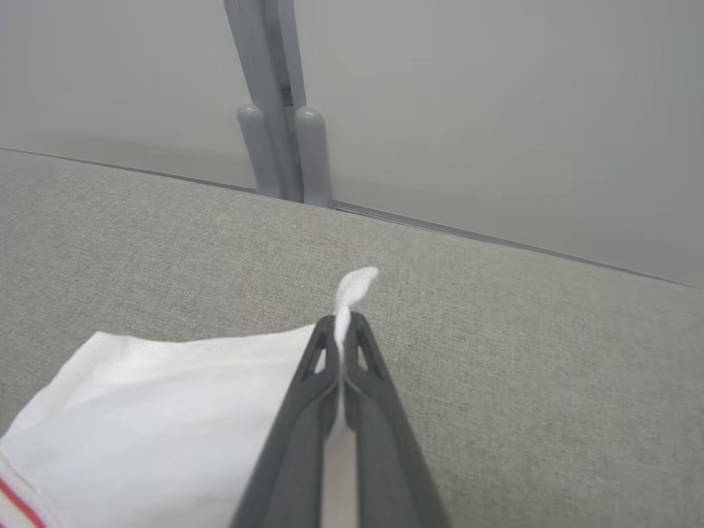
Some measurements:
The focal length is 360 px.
Pixel x=439, y=381 sits 0.18 meters from the camera.
Pixel x=519, y=442 sits 0.17 meters from the camera.
Pixel x=215, y=322 sits 0.19 meters from the camera.
Pixel x=594, y=301 sits 0.21 meters from the camera.
Pixel x=80, y=289 sits 0.20 meters from the camera.
Pixel x=21, y=177 sits 0.26 meters from the camera.
